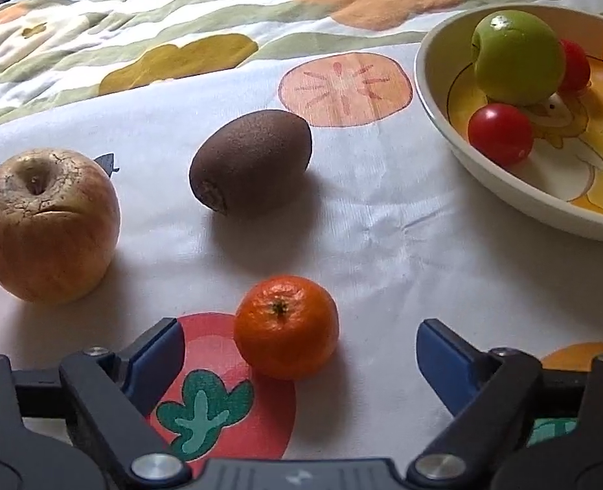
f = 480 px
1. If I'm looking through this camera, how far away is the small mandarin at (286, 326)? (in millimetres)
Estimated at 167 millimetres.
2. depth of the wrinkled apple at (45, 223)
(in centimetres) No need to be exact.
18 centimetres, roughly.
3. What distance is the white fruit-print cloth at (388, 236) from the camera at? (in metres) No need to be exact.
Close to 0.22 metres.
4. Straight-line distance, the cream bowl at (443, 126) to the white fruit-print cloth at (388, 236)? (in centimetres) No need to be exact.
roughly 6 centimetres
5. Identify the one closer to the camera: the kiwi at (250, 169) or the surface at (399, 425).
The surface at (399, 425) is the nearer one.
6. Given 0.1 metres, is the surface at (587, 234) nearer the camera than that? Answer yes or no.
No.
